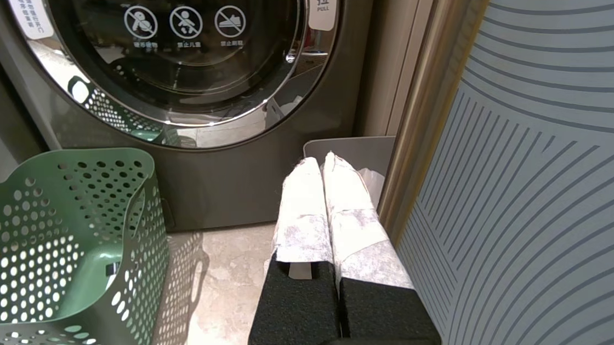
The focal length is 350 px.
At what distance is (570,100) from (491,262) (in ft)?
0.575

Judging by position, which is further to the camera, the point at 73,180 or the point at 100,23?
the point at 73,180

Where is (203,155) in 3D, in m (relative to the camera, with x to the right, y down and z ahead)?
(-0.229, -0.038, 0.782)

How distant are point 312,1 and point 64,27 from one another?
411 mm

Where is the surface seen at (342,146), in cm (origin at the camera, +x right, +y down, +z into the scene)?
(7.9, -5.8, 79.8)

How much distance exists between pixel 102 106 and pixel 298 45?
38.9 cm

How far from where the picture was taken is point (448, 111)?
1.061ft

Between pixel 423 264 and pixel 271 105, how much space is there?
0.427 m

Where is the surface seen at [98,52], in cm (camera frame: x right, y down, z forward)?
(-36.2, -20.8, 60.3)

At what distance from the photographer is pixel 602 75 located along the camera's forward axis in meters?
0.220

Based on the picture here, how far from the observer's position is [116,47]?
603mm

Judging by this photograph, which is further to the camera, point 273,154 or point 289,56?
point 273,154

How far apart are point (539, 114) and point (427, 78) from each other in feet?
0.275

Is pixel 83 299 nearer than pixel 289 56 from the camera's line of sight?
No

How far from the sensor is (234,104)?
710mm

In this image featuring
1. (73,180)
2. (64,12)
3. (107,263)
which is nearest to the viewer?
(64,12)

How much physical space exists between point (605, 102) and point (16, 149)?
0.948 metres

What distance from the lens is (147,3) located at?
57.0 centimetres

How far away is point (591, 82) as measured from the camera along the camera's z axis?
0.226 meters

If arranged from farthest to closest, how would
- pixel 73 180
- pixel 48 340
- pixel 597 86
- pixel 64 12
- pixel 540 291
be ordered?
pixel 73 180 > pixel 64 12 > pixel 48 340 > pixel 540 291 > pixel 597 86

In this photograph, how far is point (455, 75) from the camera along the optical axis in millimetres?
297

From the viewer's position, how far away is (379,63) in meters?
0.745

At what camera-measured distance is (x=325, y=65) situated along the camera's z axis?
69.9 centimetres
